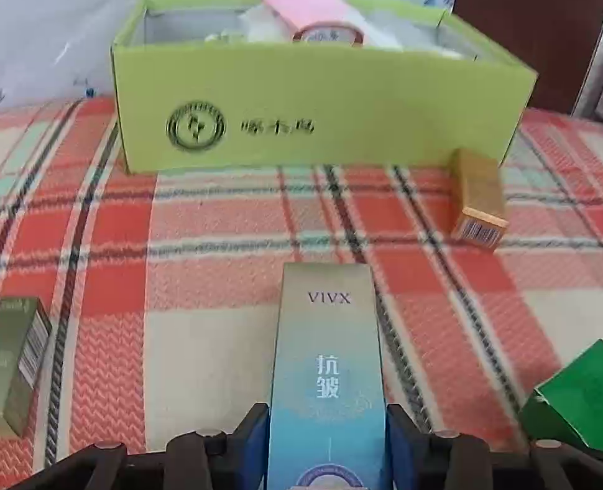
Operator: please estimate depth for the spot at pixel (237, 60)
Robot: 9.8 inches
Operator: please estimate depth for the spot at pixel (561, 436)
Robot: 5.8 inches
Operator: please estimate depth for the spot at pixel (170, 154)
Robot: 11.1 inches
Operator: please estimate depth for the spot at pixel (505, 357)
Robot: 8.3 inches
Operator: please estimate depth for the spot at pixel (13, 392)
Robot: 6.0 inches
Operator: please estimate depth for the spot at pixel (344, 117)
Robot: 11.4 inches
